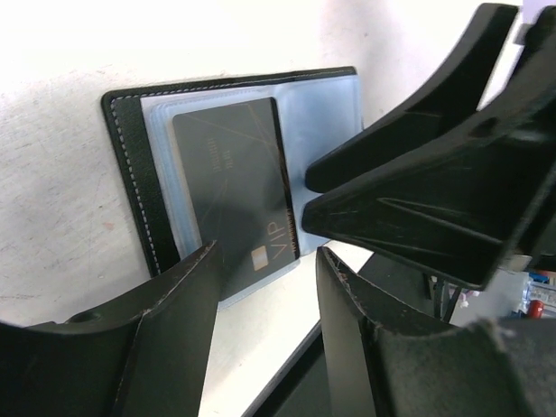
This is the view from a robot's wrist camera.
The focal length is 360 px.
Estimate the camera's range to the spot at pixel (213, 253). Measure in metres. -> 0.133 m
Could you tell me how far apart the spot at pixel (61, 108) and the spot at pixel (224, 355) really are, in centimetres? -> 13.5 cm
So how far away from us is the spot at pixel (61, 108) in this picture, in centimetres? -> 12.1 cm
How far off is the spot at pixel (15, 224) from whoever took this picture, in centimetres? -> 11.6 cm
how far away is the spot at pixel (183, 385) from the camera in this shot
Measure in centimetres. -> 9.5 cm
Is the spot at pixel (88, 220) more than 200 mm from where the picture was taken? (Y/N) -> N
